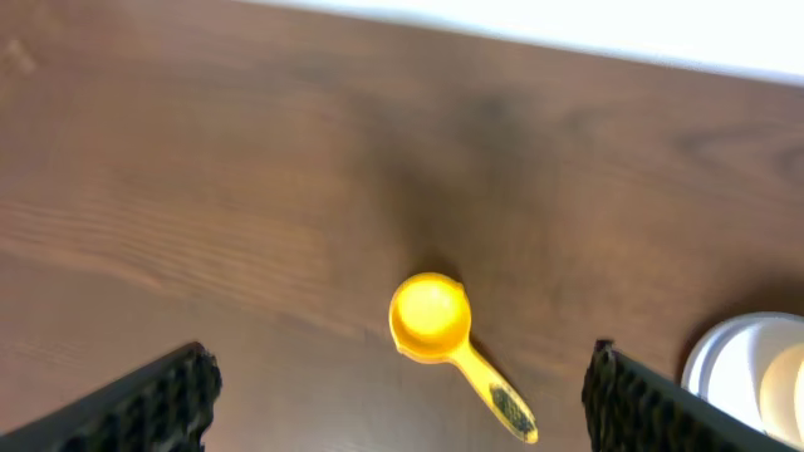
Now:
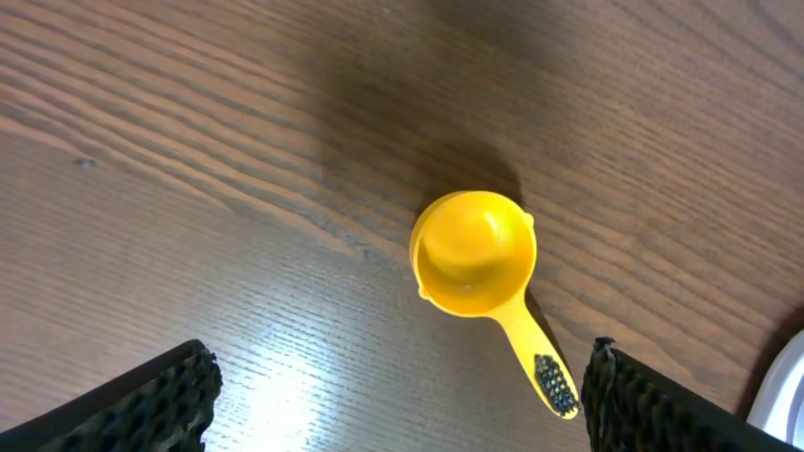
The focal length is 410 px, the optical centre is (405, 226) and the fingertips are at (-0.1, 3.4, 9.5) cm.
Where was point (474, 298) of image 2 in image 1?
[435, 349]
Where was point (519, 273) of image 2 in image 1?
[463, 326]
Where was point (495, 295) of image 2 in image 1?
[449, 344]
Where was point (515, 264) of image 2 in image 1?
[459, 320]
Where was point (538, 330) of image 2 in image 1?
[485, 367]
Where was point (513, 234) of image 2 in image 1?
[453, 299]
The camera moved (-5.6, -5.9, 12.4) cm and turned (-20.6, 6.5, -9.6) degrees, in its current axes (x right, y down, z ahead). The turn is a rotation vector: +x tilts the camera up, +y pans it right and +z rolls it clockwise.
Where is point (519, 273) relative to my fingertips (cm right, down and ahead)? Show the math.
Same point in image 1: (463, 326)
Lens distortion: small
With the camera's turn undone = (463, 326) rotated by (20.6, -6.5, 9.6) degrees = (410, 181)
Shift in x = 410 - 519 = -109 px
Pixels from centre = 410 - 405 = 5 px
Depth = (focal length · move right - pixels from centre · move ahead) / shift = (410 · (-5.6) - 5 · 12.4) / (-109) = (-2296 - 62) / (-109) = -2358 / (-109) = 21.6 cm
Right of the camera = (x - centre x) · depth / focal length = (519 - 405) · 21.6 / 410 = 6.0 cm
Down from the camera = (y - centre y) · depth / focal length = (273 - 226) · 21.6 / 410 = 2.5 cm
Offset = (right, down, depth) - fingertips = (6.0, 2.5, 21.6) - (-0.1, 3.4, 9.5) = (6.1, -0.9, 12.1) cm
Between the fingers? no
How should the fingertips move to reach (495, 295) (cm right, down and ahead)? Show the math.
Same point in image 1: (449, 344)
Lens distortion: small
With the camera's turn undone = (449, 344) rotated by (20.6, -6.5, 9.6) degrees = (394, 195)
Shift in x = 394 - 495 = -101 px
Pixels from centre = 394 - 405 = -11 px
Depth = (focal length · move right - pixels from centre · move ahead) / shift = (410 · (-5.6) - (-11) · 12.4) / (-101) = (-2296 - (-136.4)) / (-101) = -2159.6 / (-101) = 21.4 cm
Right of the camera = (x - centre x) · depth / focal length = (495 - 405) · 21.4 / 410 = 4.7 cm
Down from the camera = (y - centre y) · depth / focal length = (295 - 226) · 21.4 / 410 = 3.6 cm
Offset = (right, down, depth) - fingertips = (4.7, 3.6, 21.4) - (-0.1, 3.4, 9.5) = (4.8, 0.2, 11.9) cm
Between the fingers? no
